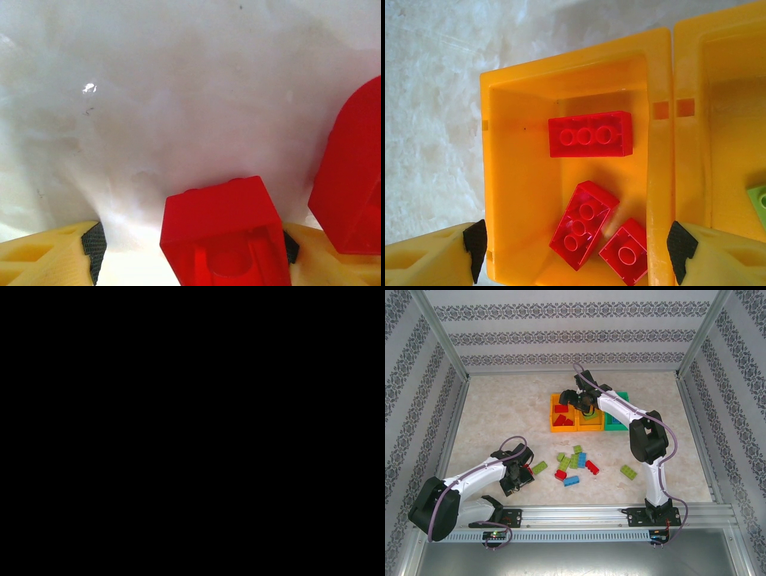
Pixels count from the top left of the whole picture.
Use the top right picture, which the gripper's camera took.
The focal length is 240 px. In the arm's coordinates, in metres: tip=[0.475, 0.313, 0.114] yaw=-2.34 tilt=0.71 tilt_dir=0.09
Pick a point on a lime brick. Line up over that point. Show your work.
Lime brick: at (759, 205)
Where the gripper would land: (647, 191)
Gap right in the picture ≈ 0.067 m
Gap up in the picture ≈ 0.000 m
Picture right, in the arm's axes = (cos(yaw), sin(yaw)) = (cos(-2.34), sin(-2.34)) = (-0.696, -0.718)
Picture up, in the arm's axes = (-sin(yaw), cos(yaw)) = (0.718, -0.696)
Move = gap right × picture right + gap up × picture up = 0.067 × (-0.696, -0.718) + 0.000 × (0.718, -0.696) = (-0.047, -0.048) m
Target = tip + move = (0.475, 0.313) + (-0.047, -0.048) = (0.428, 0.265) m
Distance to move = √((-0.047)² + (-0.048)²) = 0.067 m
Lined up already (within 0.02 m)? 0.067 ≥ 0.02, so no
